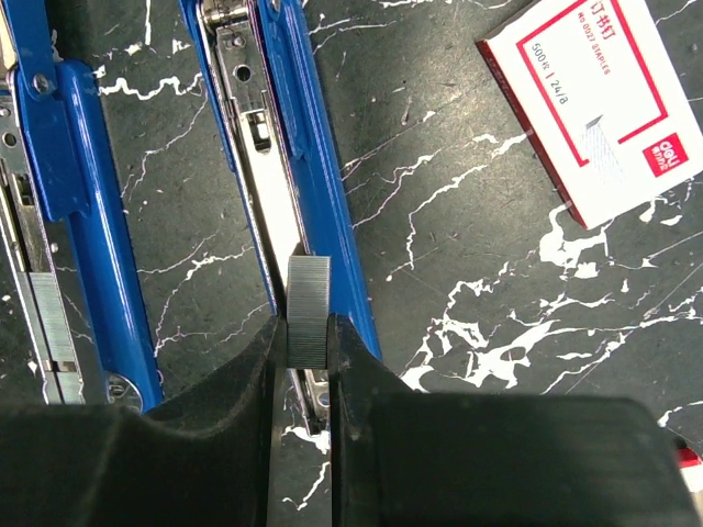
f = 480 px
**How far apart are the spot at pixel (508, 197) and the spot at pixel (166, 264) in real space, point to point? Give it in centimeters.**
Around 12.8 cm

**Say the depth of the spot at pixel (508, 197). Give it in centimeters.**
Around 16.3 cm

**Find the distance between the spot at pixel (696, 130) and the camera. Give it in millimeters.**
Around 141 mm

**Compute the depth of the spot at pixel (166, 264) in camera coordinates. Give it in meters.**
Around 0.182 m

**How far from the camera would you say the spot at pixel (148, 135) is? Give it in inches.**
Around 6.4 in

